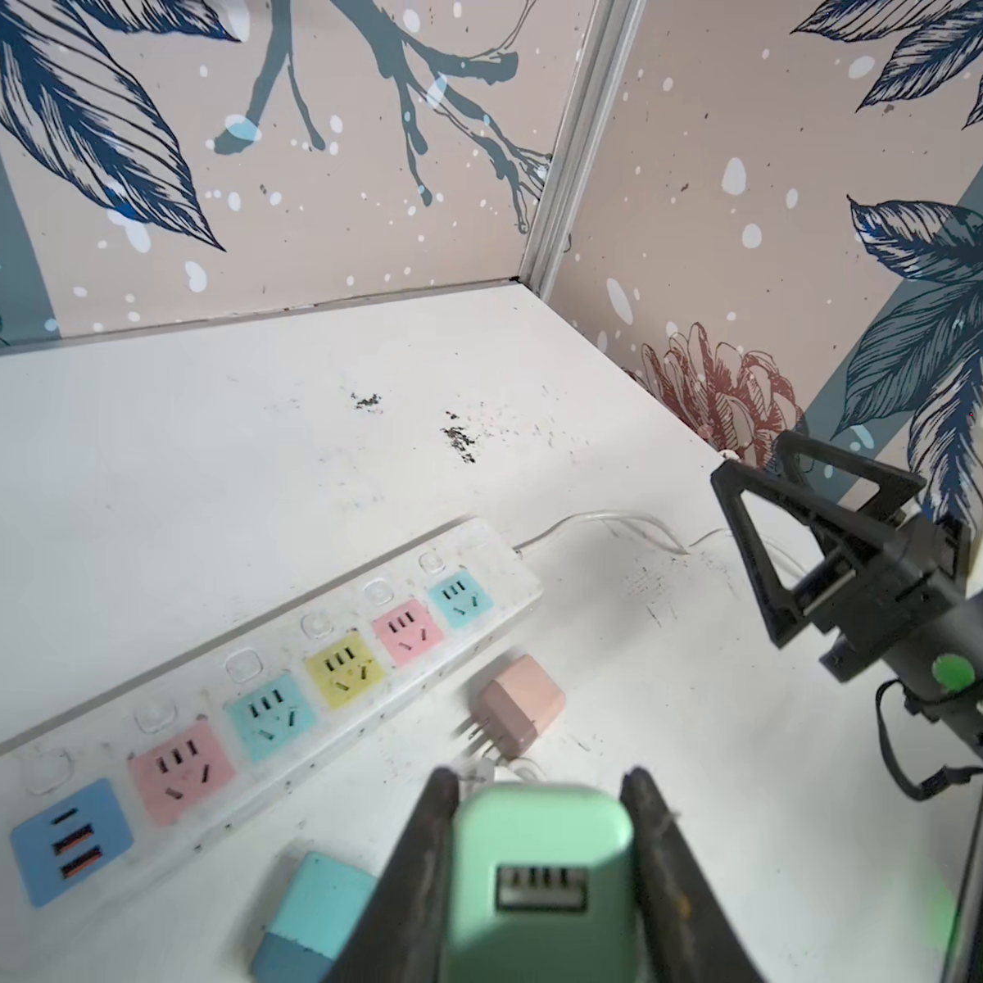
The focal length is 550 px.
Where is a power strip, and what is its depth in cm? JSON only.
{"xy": [95, 807], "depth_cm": 24.0}
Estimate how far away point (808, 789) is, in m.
0.39
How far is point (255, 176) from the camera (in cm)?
51.4
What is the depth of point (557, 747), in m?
0.35
